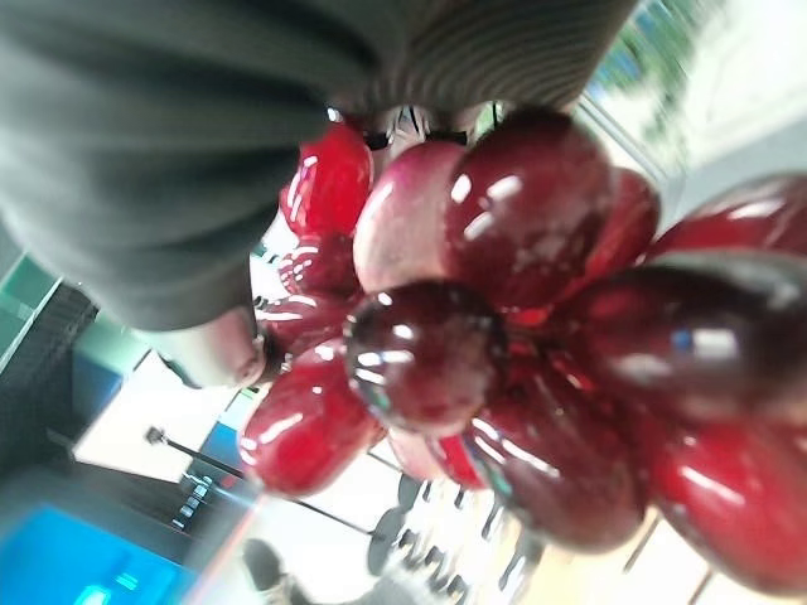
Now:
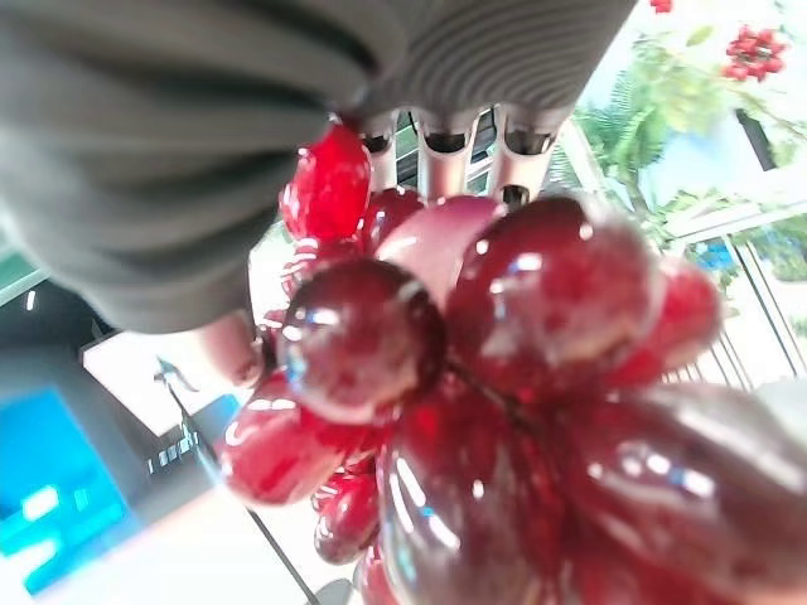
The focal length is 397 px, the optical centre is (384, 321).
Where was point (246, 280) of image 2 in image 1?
on the gripper
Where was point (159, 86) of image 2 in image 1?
on the gripper
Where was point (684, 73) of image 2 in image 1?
out of view
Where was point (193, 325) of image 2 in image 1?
on the gripper
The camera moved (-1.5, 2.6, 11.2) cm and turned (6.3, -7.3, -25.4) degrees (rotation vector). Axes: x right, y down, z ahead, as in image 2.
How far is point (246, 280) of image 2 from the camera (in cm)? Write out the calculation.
In image 1: it moves with the camera, so can't triangulate
Depth ≈ 7.8 cm
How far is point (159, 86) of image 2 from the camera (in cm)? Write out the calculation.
In image 1: it moves with the camera, so can't triangulate
Depth ≈ 4.6 cm
